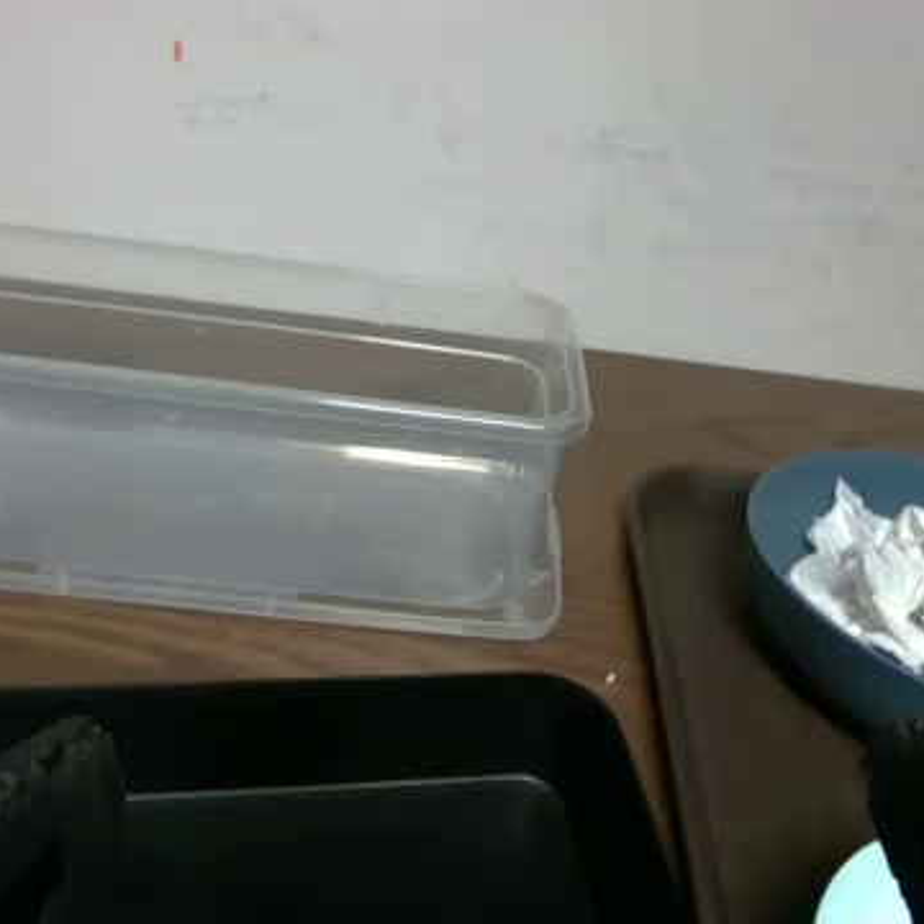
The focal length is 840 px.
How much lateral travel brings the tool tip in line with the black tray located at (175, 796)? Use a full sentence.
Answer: The lateral shift required before the jaws line up with the black tray located at (175, 796) is 4.0in to the left.
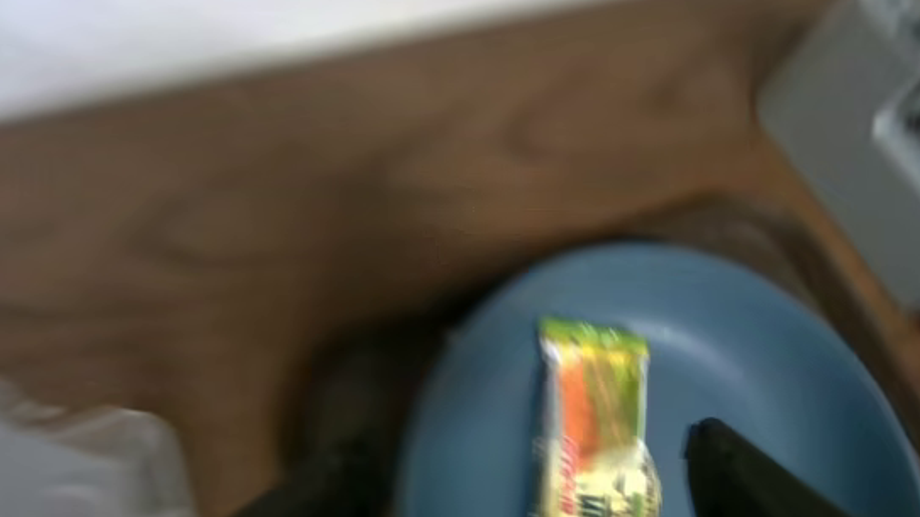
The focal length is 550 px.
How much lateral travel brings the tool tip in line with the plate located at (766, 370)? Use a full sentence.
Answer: The lateral shift required before the jaws line up with the plate located at (766, 370) is 4.5in to the right.
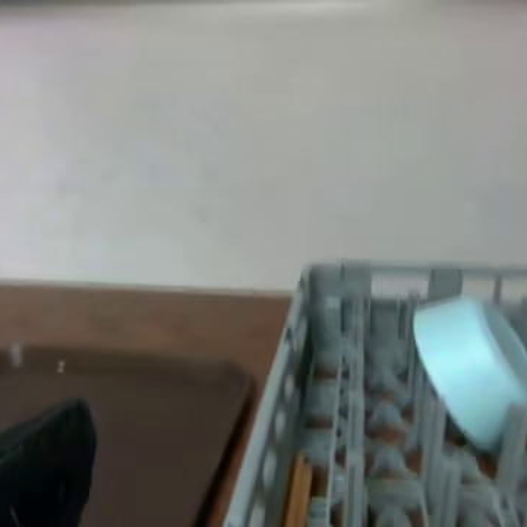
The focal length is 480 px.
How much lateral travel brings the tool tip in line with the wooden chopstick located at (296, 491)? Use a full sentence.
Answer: The lateral shift required before the jaws line up with the wooden chopstick located at (296, 491) is 0.7in to the left.
